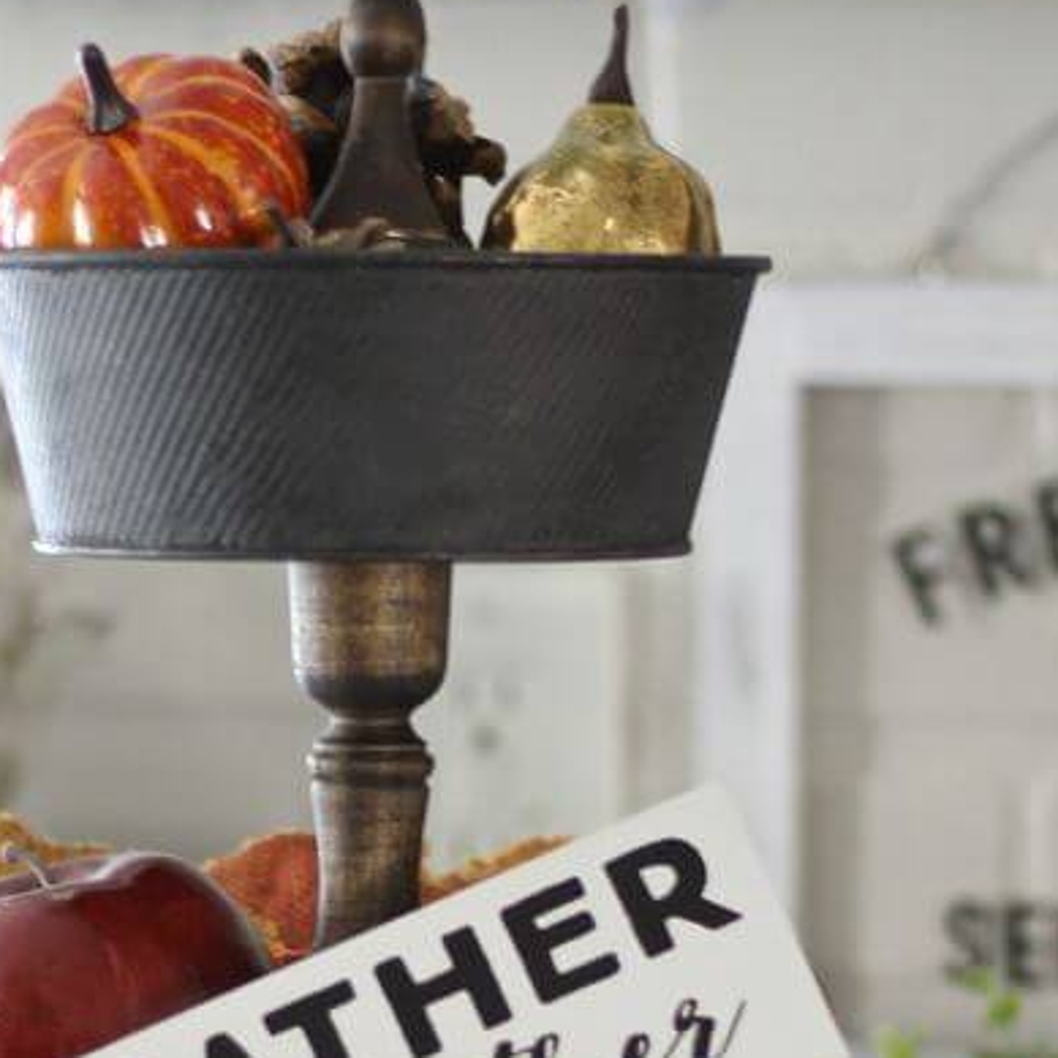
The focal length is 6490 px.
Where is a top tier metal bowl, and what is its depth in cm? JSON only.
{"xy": [363, 401], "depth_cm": 170.6}
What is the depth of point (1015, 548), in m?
2.44
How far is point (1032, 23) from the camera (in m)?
2.43
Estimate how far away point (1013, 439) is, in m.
2.43
